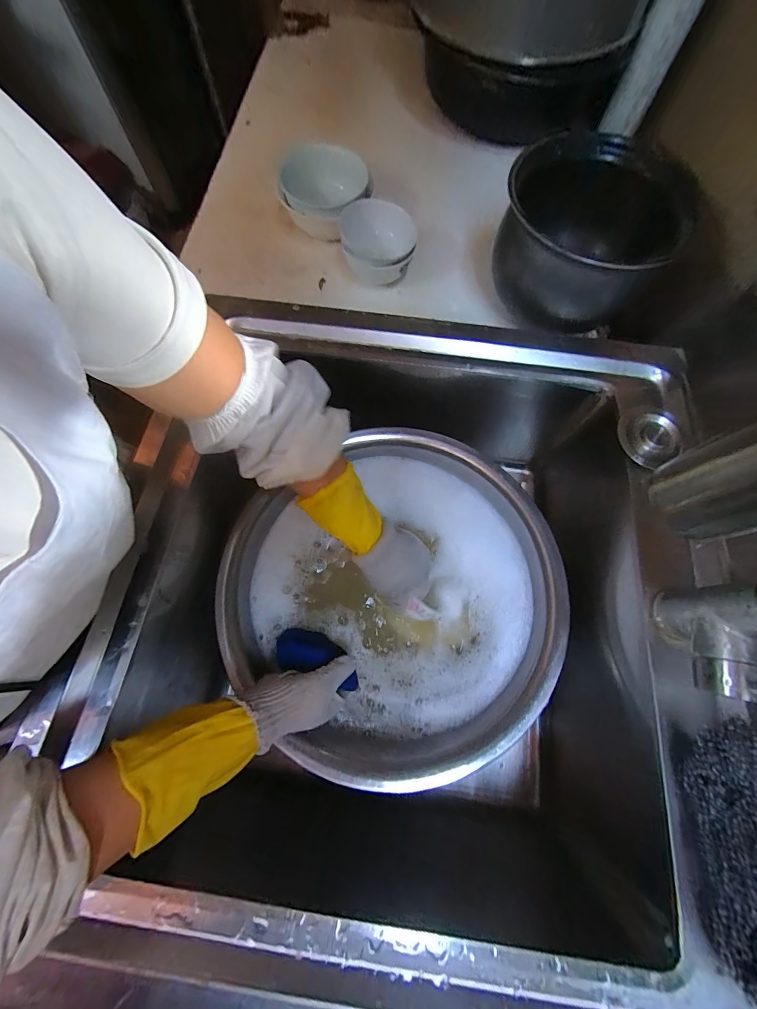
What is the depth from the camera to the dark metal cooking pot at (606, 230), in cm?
47.1
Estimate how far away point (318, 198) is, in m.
0.550
